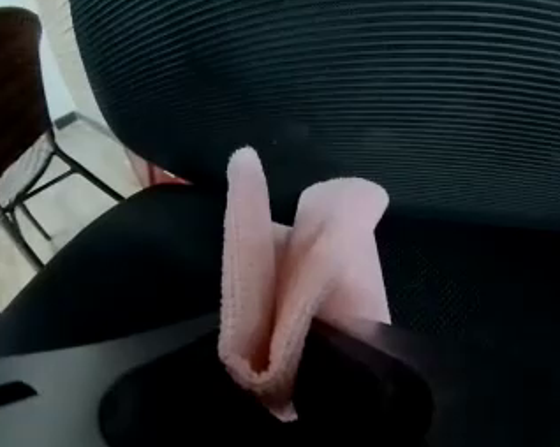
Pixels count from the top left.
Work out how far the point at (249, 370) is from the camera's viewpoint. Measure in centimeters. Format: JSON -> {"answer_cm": 8.7}
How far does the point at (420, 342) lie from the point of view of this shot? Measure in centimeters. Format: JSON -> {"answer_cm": 7.3}
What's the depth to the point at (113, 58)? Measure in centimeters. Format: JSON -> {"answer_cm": 12.3}
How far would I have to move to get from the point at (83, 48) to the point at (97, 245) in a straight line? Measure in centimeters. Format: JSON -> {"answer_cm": 13.4}
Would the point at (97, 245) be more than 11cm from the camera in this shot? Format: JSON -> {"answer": true}
